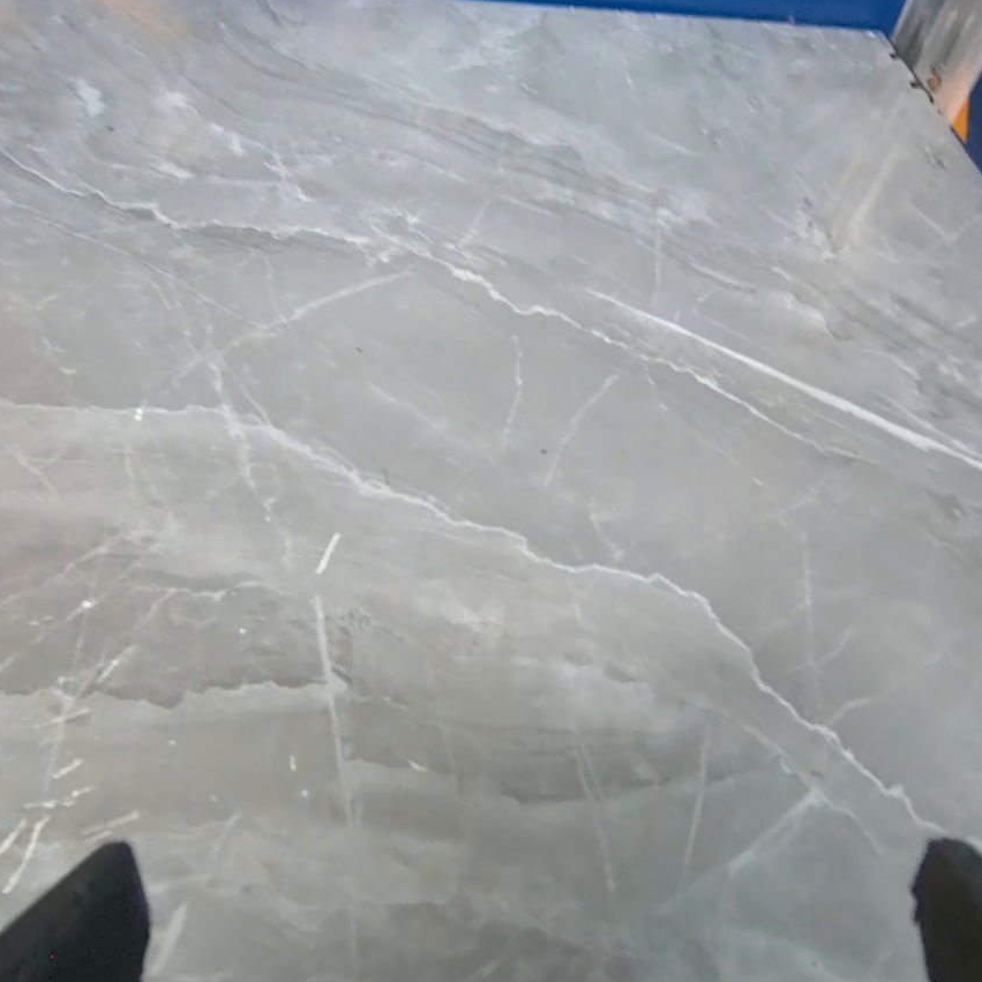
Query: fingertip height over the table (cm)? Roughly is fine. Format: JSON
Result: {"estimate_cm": 8}
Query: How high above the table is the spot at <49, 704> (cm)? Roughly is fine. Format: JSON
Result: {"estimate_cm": 0}
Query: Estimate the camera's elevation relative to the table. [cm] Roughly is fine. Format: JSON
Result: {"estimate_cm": 18}
